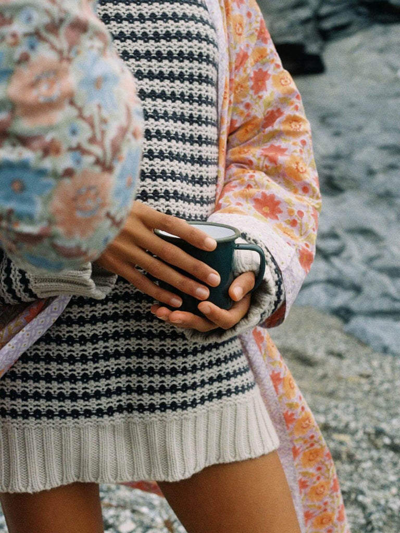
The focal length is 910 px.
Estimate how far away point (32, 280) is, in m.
0.861
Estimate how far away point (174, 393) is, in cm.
94.2
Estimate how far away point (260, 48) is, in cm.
106.8
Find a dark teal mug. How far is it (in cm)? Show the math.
Location: (214, 261)
Endpoints: (188, 311), (232, 226)
Span in pixels = √((232 − 188)² + (311 − 226)²) = 96 px
Actual span ≈ 9.3 cm
Distance = focal length × actual span ÷ span in pixels = 910 × 9.3 ÷ 96 = 88.2 cm
